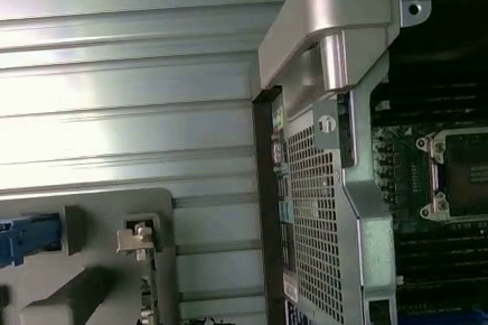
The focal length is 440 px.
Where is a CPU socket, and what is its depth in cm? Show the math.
Position in the image: (481, 166)
Edge pixels: (474, 128), (480, 219)
Size in the image = √((480 - 474)² + (219 - 128)²) = 91 px
Physical size ≈ 7.4 cm
Distance from the camera = focal length · physical size / size in the image = 440 · 7.4 / 91 = 35.8 cm
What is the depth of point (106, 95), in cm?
36.8
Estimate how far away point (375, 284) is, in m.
0.206
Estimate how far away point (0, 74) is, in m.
0.367
